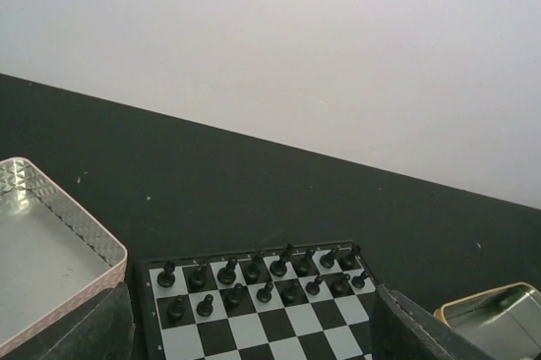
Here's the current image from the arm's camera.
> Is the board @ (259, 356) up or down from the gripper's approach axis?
down
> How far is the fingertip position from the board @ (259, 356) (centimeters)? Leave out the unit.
28.1
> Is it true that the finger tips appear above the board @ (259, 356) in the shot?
yes
